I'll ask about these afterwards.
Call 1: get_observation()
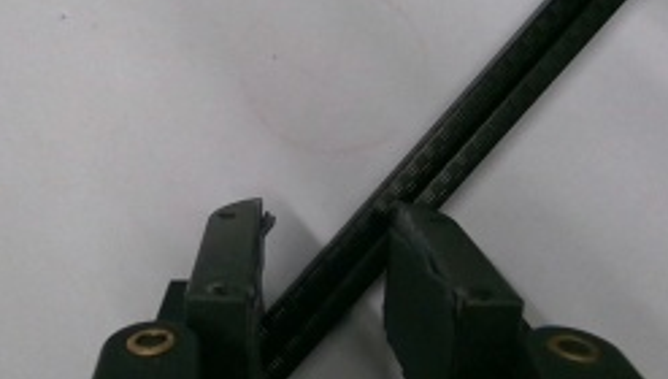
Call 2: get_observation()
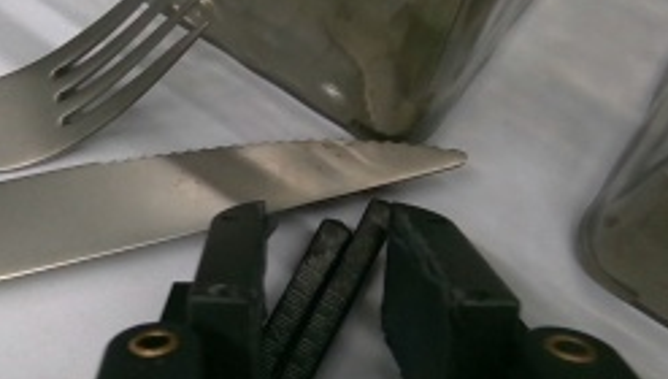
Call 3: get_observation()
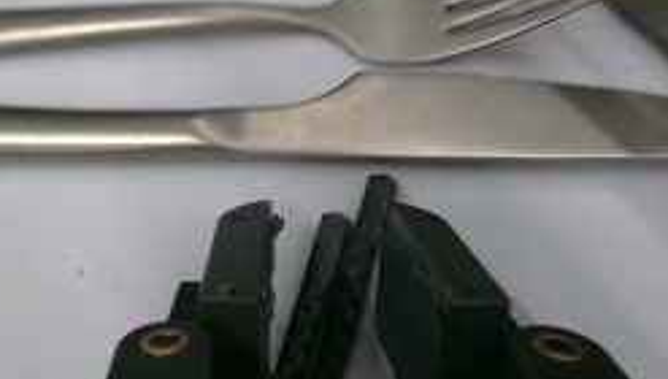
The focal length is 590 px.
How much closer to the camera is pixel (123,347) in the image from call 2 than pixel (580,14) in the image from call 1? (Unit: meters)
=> 0.064
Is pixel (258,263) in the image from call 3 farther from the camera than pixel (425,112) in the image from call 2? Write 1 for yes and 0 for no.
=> 0
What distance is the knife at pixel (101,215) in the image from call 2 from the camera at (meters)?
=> 0.106
